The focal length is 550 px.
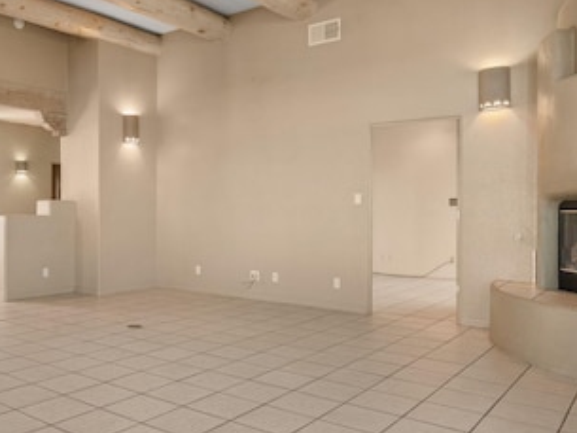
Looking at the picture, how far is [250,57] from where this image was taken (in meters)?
7.43

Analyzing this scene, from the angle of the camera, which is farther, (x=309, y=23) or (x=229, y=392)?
(x=309, y=23)

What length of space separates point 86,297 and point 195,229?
5.97ft

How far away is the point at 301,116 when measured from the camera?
705cm

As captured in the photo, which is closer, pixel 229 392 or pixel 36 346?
pixel 229 392

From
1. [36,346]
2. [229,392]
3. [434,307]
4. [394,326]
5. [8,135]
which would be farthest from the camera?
[8,135]

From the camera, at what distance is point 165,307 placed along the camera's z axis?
6631mm

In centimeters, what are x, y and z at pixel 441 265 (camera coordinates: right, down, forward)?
(255, 86, 1037)

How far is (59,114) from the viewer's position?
24.7ft

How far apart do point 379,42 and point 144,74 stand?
135 inches

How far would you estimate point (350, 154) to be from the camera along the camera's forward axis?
6751mm

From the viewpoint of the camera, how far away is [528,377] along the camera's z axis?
438cm

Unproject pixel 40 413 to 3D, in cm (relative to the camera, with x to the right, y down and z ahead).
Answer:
(-146, 117, 306)

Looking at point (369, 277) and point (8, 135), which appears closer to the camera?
point (369, 277)

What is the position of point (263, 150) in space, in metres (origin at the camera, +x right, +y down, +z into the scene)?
(-0.36, -0.86, 7.32)

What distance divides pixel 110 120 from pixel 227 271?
8.85 ft

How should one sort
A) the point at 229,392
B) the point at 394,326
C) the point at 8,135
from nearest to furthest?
the point at 229,392, the point at 394,326, the point at 8,135

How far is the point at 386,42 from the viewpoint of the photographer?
654 cm

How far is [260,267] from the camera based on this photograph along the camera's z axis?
24.2 ft

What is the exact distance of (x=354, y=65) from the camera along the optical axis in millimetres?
6734

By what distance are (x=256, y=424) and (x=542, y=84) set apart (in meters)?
4.08

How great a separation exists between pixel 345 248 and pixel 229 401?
3.52 m

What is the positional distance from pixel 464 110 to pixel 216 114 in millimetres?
3155
